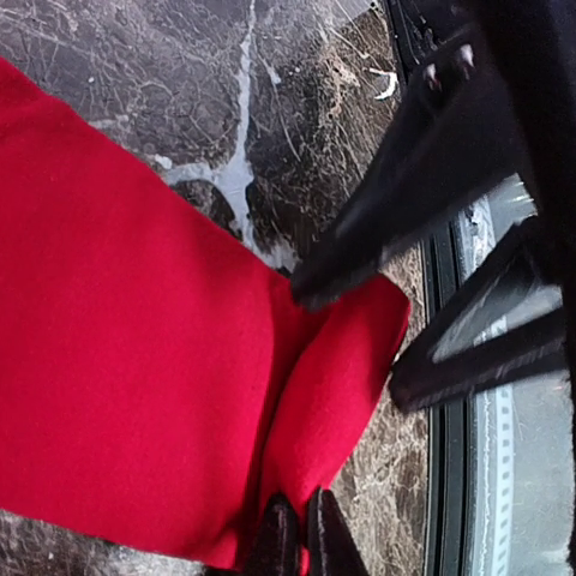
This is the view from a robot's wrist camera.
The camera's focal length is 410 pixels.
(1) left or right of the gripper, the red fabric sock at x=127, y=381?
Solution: left
